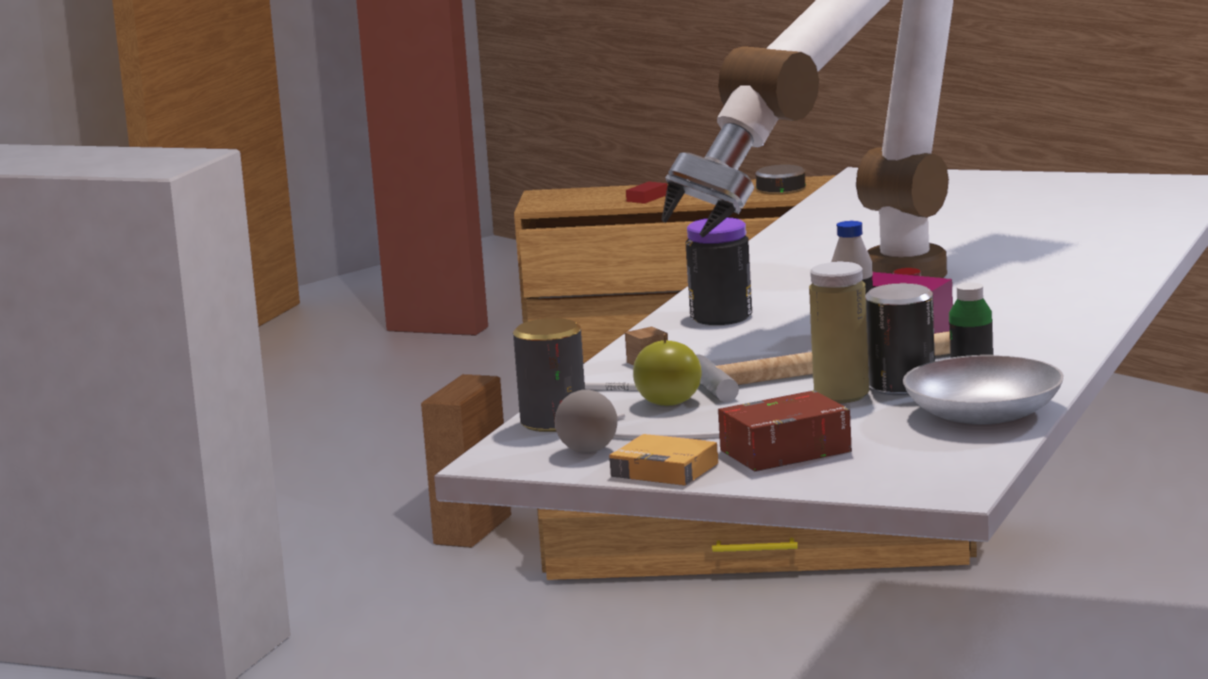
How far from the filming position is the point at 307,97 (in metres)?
6.869

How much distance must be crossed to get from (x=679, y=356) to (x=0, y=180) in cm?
171.0

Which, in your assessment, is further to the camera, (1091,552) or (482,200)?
(482,200)

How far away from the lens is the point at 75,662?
457.2 cm

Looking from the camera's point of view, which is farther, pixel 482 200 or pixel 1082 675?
pixel 482 200

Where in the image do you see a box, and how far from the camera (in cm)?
(784,430), 281.9 cm

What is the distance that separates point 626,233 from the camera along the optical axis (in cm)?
460.8

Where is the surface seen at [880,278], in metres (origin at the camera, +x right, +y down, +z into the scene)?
(0.324, -0.072, 3.237)

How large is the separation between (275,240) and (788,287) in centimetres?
330.7

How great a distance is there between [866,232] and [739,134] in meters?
0.607

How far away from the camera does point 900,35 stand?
3.459 metres

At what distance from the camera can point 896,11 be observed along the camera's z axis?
237.25 inches

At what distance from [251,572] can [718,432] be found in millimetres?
1764

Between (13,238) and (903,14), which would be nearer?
(903,14)

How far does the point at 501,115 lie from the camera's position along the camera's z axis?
718.9 cm

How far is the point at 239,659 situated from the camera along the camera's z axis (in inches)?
177.15

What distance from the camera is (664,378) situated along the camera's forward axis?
9.893ft

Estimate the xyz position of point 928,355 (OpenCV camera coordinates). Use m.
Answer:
(0.356, 0.017, 3.028)

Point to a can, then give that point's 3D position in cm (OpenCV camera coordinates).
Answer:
(898, 334), at (32.2, -0.6, 300.9)
